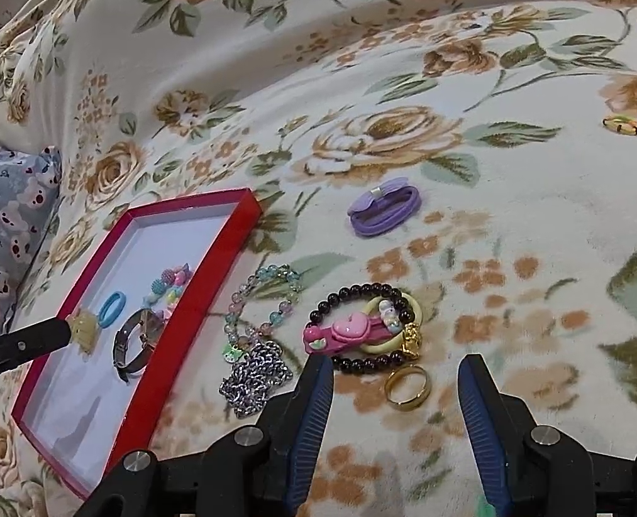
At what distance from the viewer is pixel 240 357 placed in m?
0.244

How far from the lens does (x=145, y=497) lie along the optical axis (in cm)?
6.1

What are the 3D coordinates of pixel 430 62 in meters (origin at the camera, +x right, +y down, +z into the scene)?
(0.118, -0.224, 0.386)

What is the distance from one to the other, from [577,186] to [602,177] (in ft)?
0.062

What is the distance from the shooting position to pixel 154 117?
601 millimetres

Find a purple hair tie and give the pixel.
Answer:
(383, 208)

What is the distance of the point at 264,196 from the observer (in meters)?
0.366

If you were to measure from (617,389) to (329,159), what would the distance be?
0.292m

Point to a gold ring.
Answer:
(407, 387)

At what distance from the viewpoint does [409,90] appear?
1.219 ft

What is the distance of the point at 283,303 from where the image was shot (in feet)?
0.824

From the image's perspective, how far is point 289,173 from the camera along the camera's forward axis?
0.367m

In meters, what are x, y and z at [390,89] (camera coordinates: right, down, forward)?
(0.073, -0.185, 0.390)

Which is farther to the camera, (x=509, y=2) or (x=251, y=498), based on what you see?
(x=509, y=2)

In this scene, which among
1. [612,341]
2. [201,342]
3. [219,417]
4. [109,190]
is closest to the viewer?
[612,341]

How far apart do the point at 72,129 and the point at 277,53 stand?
0.484 m

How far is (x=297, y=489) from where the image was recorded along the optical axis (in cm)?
7.1

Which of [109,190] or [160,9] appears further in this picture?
[109,190]

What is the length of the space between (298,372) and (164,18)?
60.2cm
